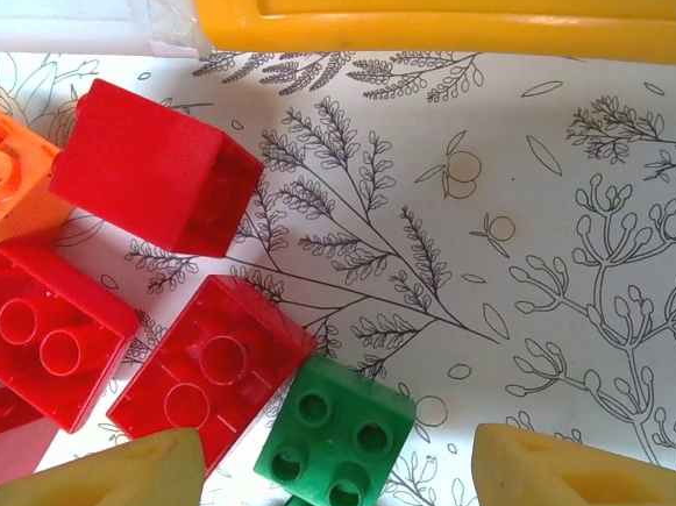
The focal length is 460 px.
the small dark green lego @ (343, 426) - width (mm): 30
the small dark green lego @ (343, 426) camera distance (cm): 11
